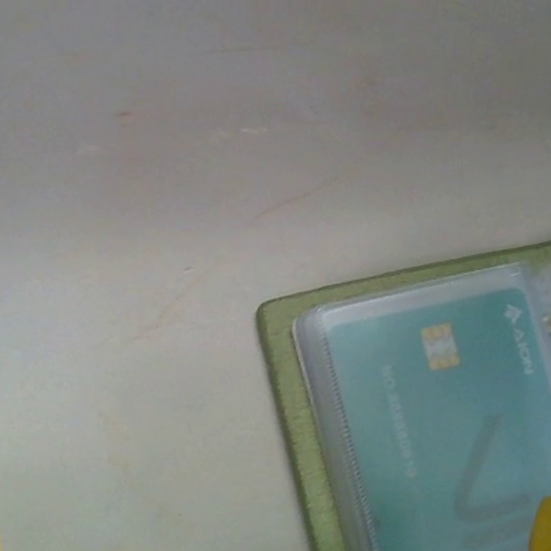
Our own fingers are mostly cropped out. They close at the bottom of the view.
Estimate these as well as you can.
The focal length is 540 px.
Input: how far away is the teal credit card from the camera in this shot
(in cm) No need to be exact. Format: JSON
Output: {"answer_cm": 13}
Input: Sideways move to line up with the teal credit card, please. (in cm) No need to be exact. Format: JSON Use signs: + is right.
Output: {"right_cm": 5}
